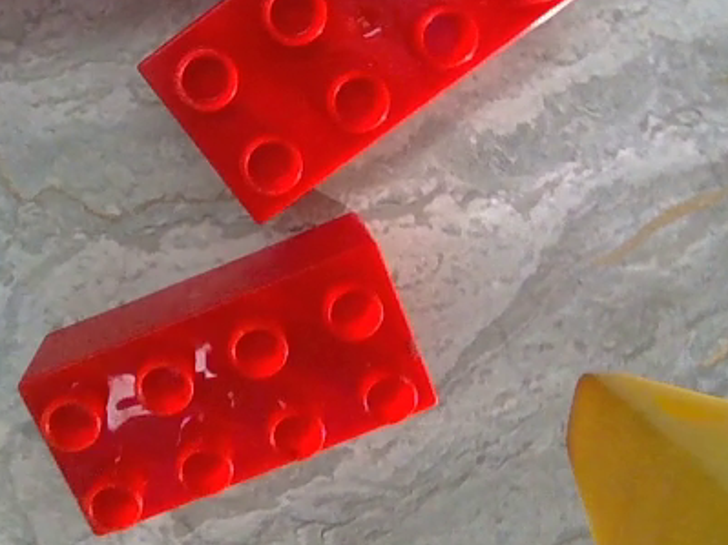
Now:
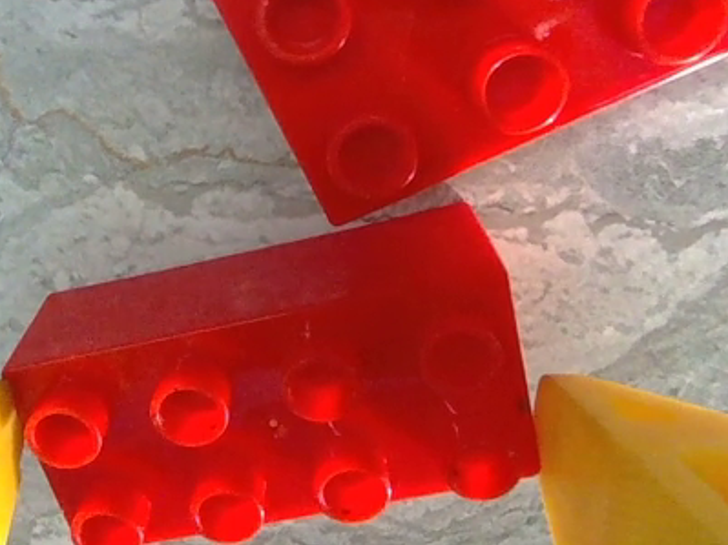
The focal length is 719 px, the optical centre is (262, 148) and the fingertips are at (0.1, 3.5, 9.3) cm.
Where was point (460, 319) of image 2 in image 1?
[348, 284]
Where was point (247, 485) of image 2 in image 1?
[215, 444]
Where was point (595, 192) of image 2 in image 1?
[455, 177]
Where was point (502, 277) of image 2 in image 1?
[374, 247]
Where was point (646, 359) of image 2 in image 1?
[531, 302]
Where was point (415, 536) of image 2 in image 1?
[391, 494]
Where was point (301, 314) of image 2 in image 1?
[237, 300]
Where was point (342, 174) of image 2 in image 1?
[253, 182]
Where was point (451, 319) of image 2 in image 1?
[342, 285]
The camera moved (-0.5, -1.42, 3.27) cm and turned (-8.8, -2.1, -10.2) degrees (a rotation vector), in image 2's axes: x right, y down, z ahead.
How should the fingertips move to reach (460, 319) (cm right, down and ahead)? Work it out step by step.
In image 1: (348, 284)
Lens distortion: small
With the camera's turn undone = (348, 284) rotated by (8.8, 2.1, 10.2) degrees = (358, 188)
Parallax in y = 188 - 319 = -131 px
Pixels from centre = 188 - 148 = 40 px
Depth = (focal length × move down - pixels from centre × move ahead) / parallax = (719 × (-1.42) - 40 × 3.27) / (-131) = (-1020.98 - 130.8) / (-131) = -1151.78 / (-131) = 8.8 cm
Right of the camera = (x - centre x) × depth / focal length = (460 - 262) × 8.8 / 719 = 2.4 cm
Down from the camera = (y - centre y) × depth / focal length = (319 - 148) × 8.8 / 719 = 2.1 cm
From the fingertips = (right, down, depth) - fingertips = (2.4, 2.1, 8.8) - (0.1, 3.5, 9.3) = (2.3, -1.4, -0.5) cm
Between the fingers? maybe
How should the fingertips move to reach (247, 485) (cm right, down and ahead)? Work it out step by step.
In image 1: (215, 444)
Lens distortion: small
With the camera's turn undone = (215, 444) rotated by (8.8, 2.1, 10.2) degrees = (203, 312)
Parallax in y = 312 - 485 = -173 px
Pixels from centre = 312 - 148 = 164 px
Depth = (focal length × move down - pixels from centre × move ahead) / parallax = (719 × (-1.42) - 164 × 3.27) / (-173) = (-1020.98 - 536.28) / (-173) = -1557.26 / (-173) = 9.0 cm
Right of the camera = (x - centre x) × depth / focal length = (247 - 262) × 9.0 / 719 = -0.2 cm
Down from the camera = (y - centre y) × depth / focal length = (485 - 148) × 9.0 / 719 = 4.2 cm
From the fingertips = (right, down, depth) - fingertips = (-0.2, 4.2, 9.0) - (0.1, 3.5, 9.3) = (-0.3, 0.7, -0.3) cm
Between the fingers? yes
